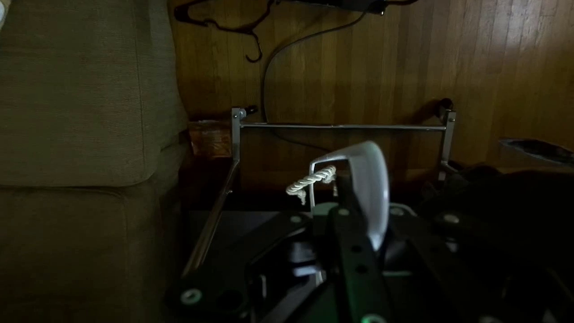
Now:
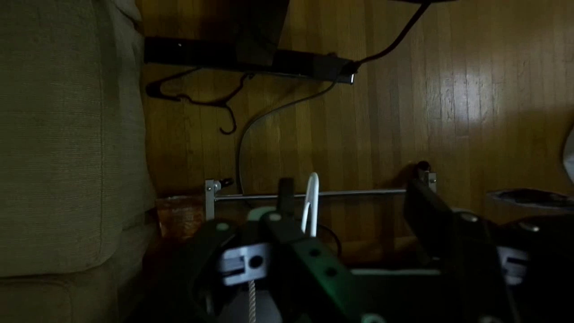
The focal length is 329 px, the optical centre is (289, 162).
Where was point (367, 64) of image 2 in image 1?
out of view
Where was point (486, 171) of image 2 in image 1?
[511, 112]
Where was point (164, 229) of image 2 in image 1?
[196, 148]
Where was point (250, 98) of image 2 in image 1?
[277, 25]
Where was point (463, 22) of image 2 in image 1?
out of view
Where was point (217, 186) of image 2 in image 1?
[242, 114]
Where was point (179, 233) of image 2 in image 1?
[209, 153]
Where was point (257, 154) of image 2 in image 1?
[281, 84]
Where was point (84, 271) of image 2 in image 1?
[132, 186]
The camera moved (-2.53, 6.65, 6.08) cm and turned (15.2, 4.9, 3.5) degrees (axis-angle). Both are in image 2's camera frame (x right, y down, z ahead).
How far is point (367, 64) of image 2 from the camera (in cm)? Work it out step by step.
In image 1: out of view, so can't triangulate
Depth by eye ≈ 113.0 cm
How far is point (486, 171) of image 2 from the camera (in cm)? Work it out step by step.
In image 1: (511, 112)
Lens distortion: small
Corrected for the turn = (511, 112) rotated by (-15.2, -4.9, -3.5) degrees = (470, 188)
Shift in y = 188 − 171 = 17 px
Pixels from centre = 188 − 162 = 26 px
Depth = (focal length × move down − pixels from centre × move ahead) / shift = (329 × 6.65 − 26 × 6.08) / 17 = (2187.85 − 158.08) / 17 = 2029.77 / 17 = 119.4 cm
